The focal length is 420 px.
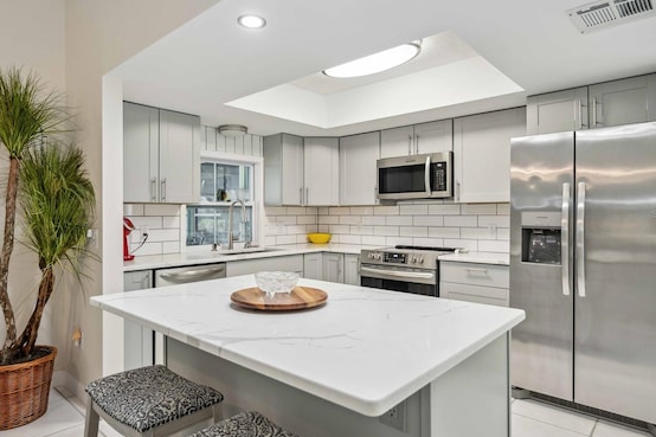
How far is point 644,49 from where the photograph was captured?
91.4 inches

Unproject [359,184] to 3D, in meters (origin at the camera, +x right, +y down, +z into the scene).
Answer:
(0.34, -0.38, 4.60)

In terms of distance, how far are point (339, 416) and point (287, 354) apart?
0.43 m

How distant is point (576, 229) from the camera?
2.71 meters

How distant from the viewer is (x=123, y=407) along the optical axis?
1.45 metres

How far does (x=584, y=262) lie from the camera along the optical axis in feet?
8.82

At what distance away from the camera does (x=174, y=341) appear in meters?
2.06

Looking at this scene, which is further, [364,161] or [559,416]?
[364,161]

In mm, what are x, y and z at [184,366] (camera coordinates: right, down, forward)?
(-698, 716, 2017)

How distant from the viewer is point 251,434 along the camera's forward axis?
4.23ft

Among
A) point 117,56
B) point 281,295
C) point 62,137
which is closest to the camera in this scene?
point 281,295

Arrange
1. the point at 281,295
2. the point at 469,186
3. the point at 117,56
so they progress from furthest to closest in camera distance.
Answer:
the point at 469,186 > the point at 117,56 > the point at 281,295

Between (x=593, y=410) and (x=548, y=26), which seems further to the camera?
(x=593, y=410)

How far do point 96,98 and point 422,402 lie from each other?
105 inches

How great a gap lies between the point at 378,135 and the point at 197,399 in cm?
343

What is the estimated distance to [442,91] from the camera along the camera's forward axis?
3.46 metres

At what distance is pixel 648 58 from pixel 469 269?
1804 millimetres

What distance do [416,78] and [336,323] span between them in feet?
9.08

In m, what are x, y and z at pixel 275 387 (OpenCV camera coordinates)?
(-0.20, 0.65, 1.62)

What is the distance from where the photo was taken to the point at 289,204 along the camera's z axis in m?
4.65

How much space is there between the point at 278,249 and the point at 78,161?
2.16 m

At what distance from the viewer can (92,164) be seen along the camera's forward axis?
2.73m
